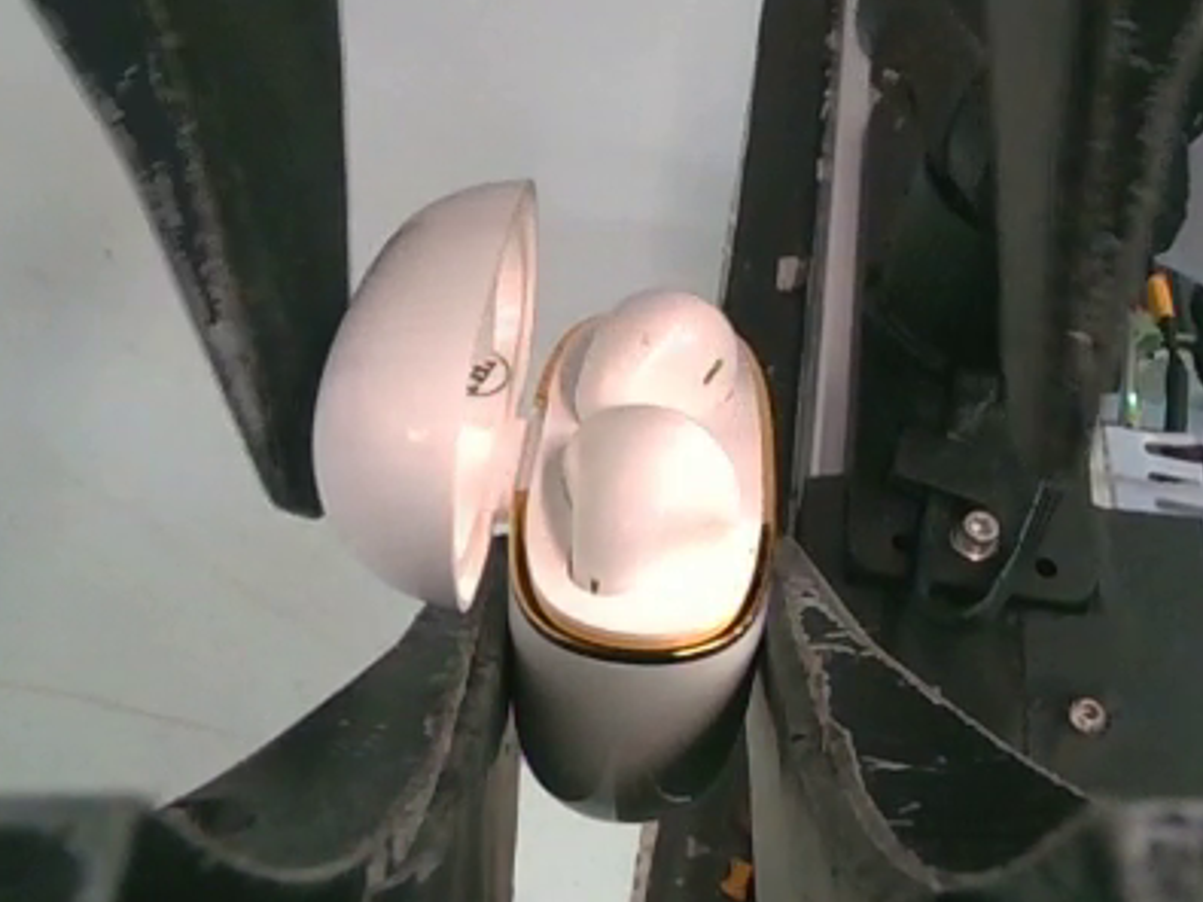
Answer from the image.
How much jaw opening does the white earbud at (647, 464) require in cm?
1.4 centimetres
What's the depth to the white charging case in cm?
10.2 centimetres
